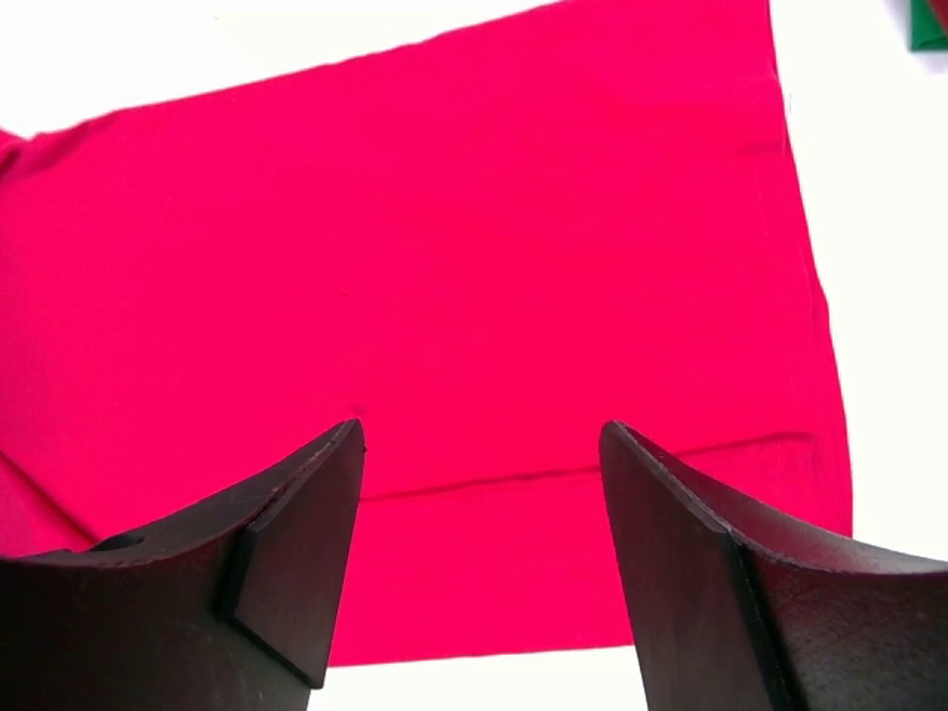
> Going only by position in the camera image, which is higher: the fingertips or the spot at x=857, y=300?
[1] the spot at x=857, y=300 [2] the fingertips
1
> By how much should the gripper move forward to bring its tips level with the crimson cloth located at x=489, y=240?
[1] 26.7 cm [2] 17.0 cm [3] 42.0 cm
2
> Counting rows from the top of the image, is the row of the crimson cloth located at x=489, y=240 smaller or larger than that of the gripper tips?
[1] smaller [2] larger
1
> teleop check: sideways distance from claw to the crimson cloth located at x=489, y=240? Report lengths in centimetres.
0.3 cm right
